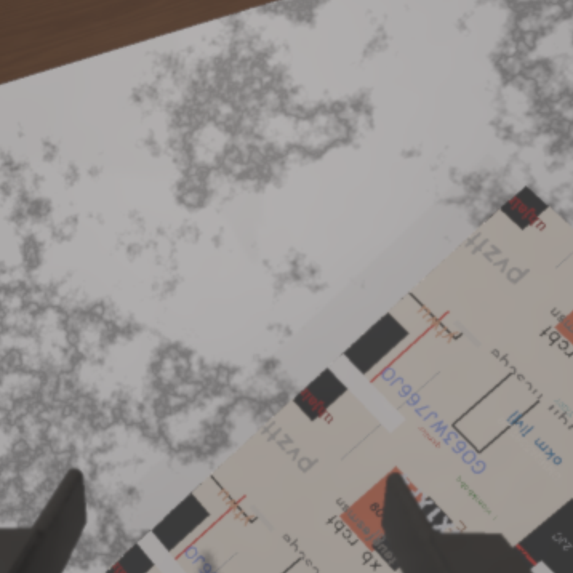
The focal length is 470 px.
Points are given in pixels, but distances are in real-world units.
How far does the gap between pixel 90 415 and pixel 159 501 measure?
0.168 ft

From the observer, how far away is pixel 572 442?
17.7 centimetres

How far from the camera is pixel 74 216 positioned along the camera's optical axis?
22.2 cm

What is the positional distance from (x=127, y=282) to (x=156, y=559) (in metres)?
0.122

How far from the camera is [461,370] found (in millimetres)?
184

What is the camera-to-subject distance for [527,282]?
0.617 ft

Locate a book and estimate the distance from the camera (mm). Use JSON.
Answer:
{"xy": [484, 439], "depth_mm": 179}

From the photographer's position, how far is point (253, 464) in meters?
0.182

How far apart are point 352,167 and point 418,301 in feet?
0.222

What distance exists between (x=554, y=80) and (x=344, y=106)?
0.277 feet

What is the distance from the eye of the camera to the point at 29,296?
0.712 ft

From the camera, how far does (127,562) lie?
0.178 metres

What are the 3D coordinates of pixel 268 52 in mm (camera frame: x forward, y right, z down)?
(229, -10, -104)

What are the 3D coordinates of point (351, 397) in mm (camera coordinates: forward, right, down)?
(184, 25, 44)

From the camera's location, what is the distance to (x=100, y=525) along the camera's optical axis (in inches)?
7.76
